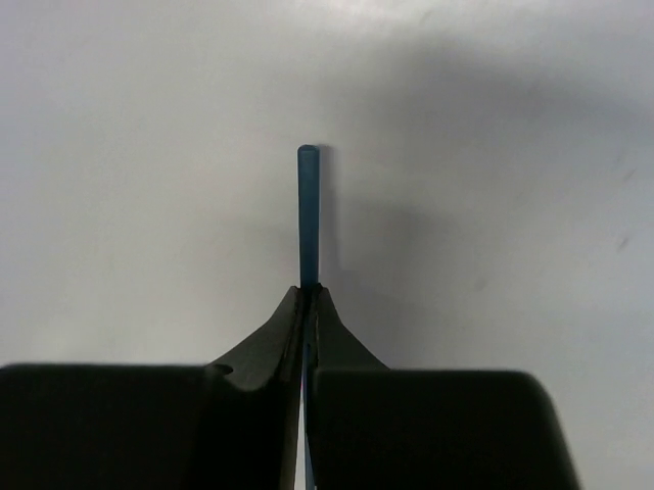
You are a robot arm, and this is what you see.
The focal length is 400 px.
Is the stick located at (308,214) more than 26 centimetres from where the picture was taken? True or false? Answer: False.
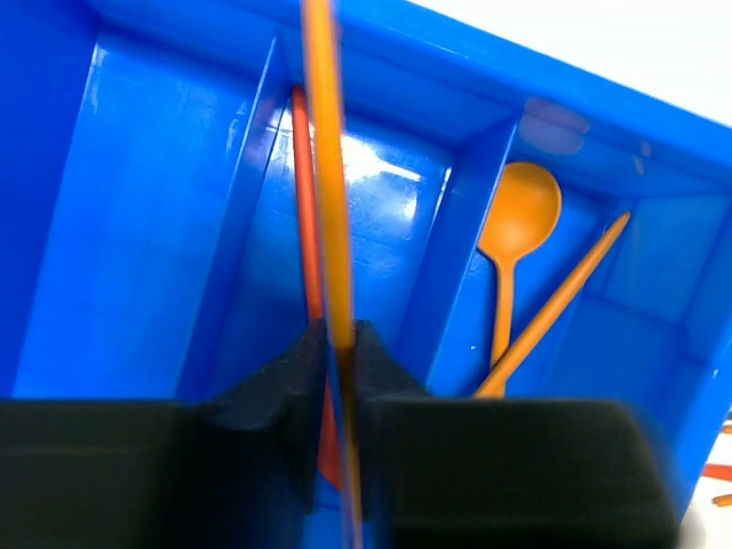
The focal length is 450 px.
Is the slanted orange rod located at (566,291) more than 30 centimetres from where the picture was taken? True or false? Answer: False.
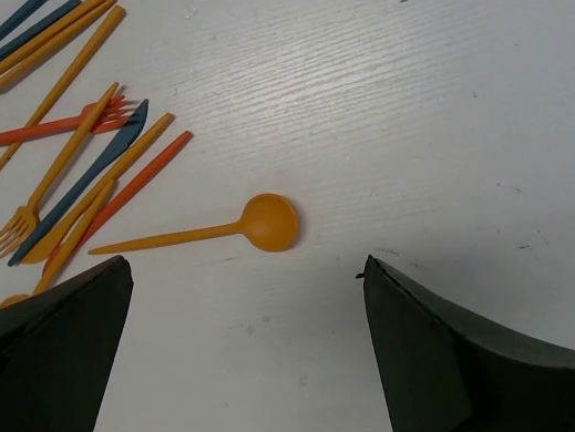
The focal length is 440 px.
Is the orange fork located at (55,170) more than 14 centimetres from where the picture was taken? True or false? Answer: True.
